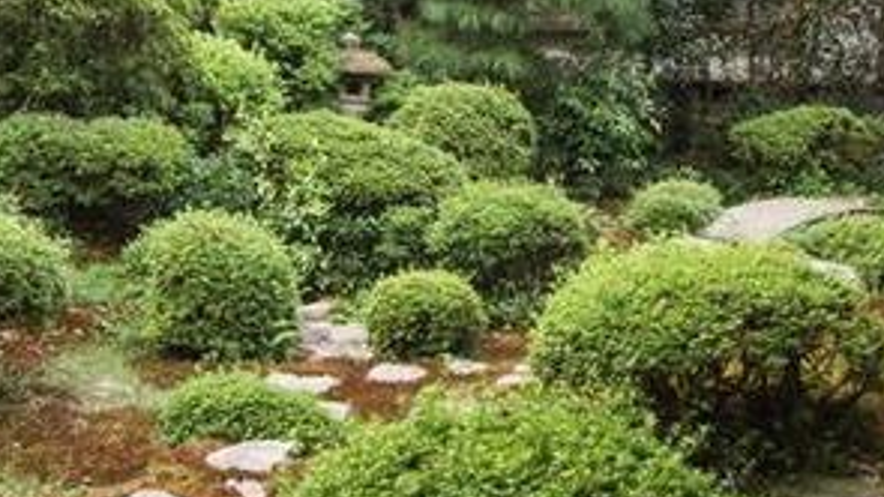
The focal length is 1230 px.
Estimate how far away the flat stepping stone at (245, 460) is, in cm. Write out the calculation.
Opposite edges: (204, 458), (295, 458)
Physical span ≈ 35.7 cm
Span in the image = 295 - 204 = 91 px
Distance = focal length · physical span / span in the image = 1230 · 35.7 / 91 = 482.5 cm
